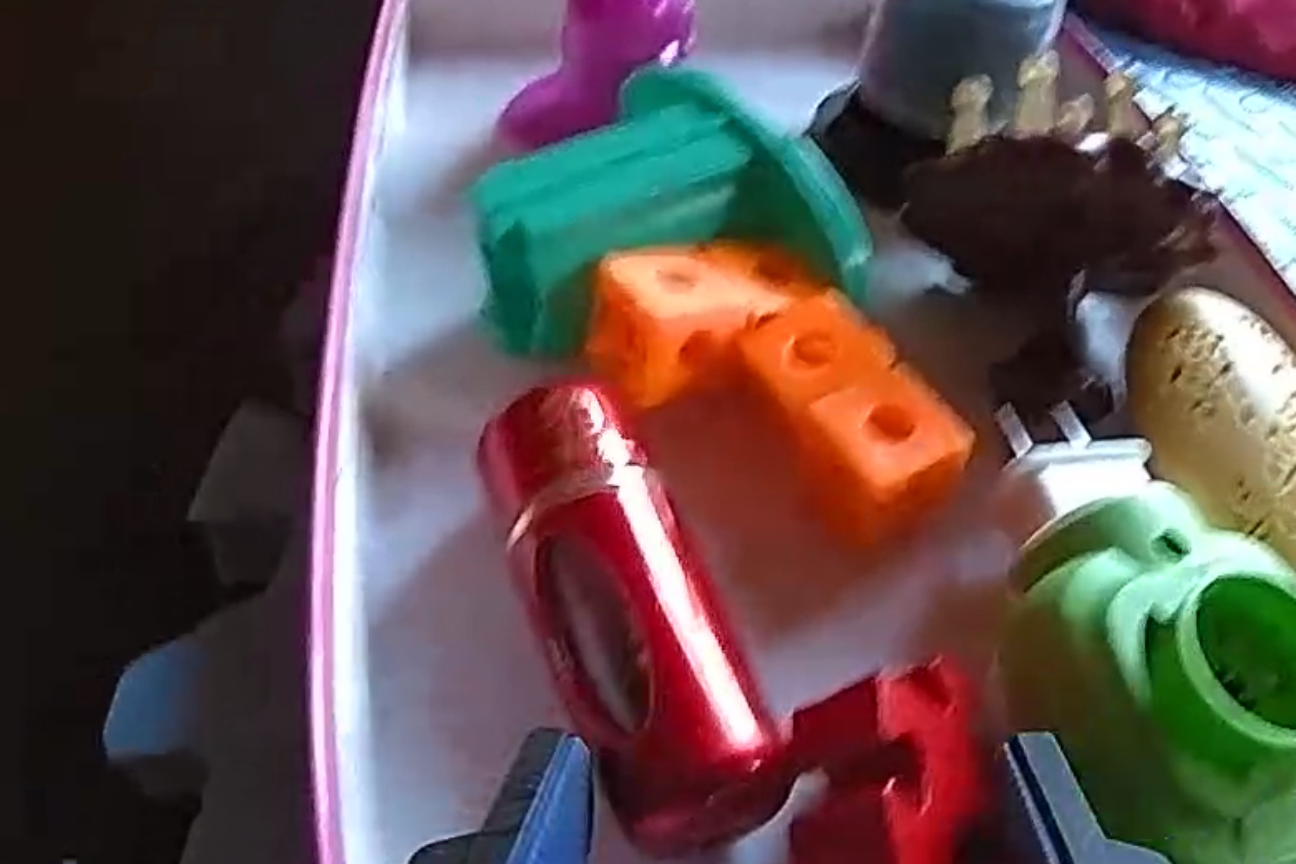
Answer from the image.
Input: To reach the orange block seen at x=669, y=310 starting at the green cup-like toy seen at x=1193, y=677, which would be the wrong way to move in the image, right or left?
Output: right
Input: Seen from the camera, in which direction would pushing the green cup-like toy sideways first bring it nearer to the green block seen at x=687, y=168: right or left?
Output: left
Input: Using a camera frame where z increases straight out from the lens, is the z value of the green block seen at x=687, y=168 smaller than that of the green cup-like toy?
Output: no
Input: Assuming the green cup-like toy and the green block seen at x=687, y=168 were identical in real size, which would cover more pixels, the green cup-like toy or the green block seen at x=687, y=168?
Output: the green cup-like toy
